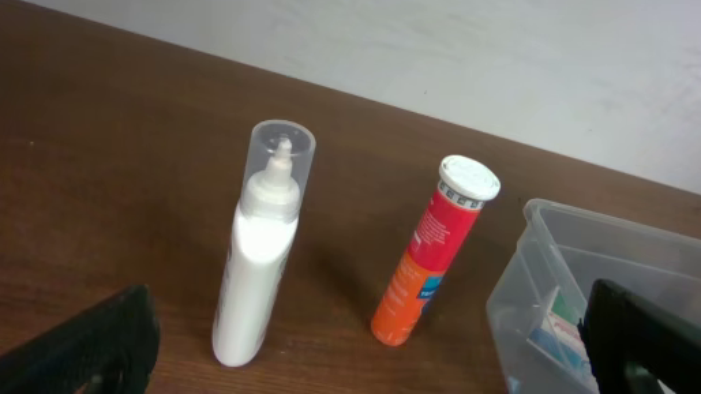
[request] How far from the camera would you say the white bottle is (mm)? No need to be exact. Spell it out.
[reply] two hundred one millimetres
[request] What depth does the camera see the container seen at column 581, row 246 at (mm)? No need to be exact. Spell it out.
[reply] three hundred twenty-seven millimetres
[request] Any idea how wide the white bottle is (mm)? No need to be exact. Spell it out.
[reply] twenty-six millimetres
